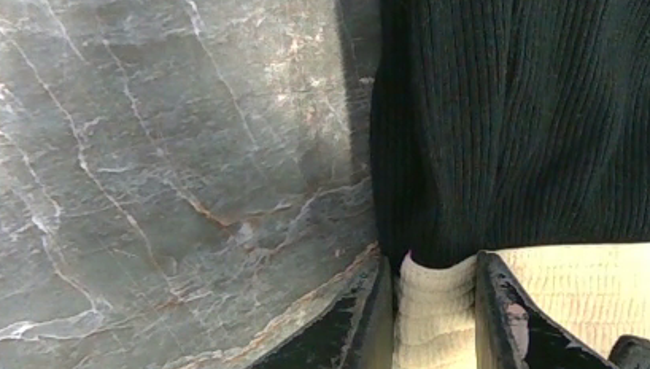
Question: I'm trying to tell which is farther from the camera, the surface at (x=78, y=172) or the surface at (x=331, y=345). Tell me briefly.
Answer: Looks like the surface at (x=78, y=172).

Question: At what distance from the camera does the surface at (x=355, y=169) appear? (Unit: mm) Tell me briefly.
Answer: Estimated at 145 mm.

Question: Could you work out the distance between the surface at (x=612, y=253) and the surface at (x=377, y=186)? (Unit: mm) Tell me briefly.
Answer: Around 55 mm.

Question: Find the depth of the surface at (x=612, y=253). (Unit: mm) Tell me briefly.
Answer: Roughly 146 mm from the viewpoint.

